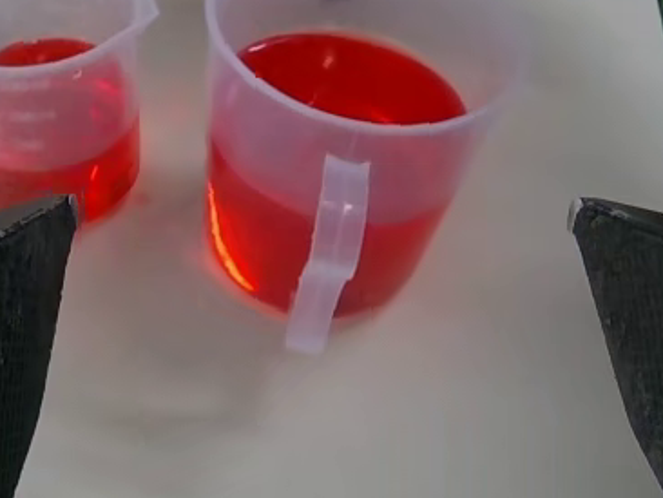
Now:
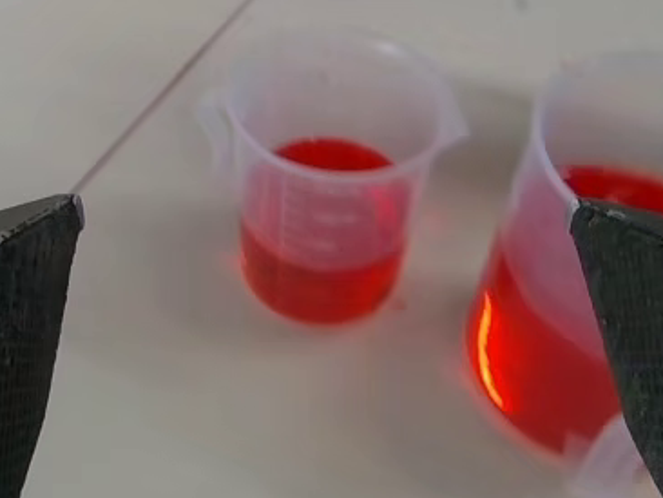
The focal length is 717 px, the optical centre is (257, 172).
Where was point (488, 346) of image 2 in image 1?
[217, 222]
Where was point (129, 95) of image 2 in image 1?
out of view
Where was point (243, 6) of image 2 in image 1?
out of view
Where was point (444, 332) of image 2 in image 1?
[188, 217]
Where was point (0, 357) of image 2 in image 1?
on the gripper
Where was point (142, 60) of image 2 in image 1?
out of view
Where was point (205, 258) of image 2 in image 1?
out of view
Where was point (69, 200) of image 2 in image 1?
on the gripper
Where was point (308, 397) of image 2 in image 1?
hidden
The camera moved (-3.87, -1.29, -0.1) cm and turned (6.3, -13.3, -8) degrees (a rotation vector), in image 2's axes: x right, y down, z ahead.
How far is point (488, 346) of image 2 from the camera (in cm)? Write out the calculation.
Match in image 1: (217, 222)
Lens distortion: small
Without the rotation = (217, 222) rotated by (-6.3, 13.3, 8) degrees = (373, 309)
Shift in x = 373 - 488 = -115 px
Pixels from centre = 373 - 257 = 116 px
Depth = (focal length × move right - pixels from centre × move ahead) / shift = (717 × (-3.87) - 116 × (-0.1)) / (-115) = (-2774.79 - (-11.6)) / (-115) = -2763.19 / (-115) = 24.0 cm
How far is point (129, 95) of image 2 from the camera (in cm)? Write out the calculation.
Match in image 1: out of view, so can't triangulate
Depth by eye ≈ 36.1 cm
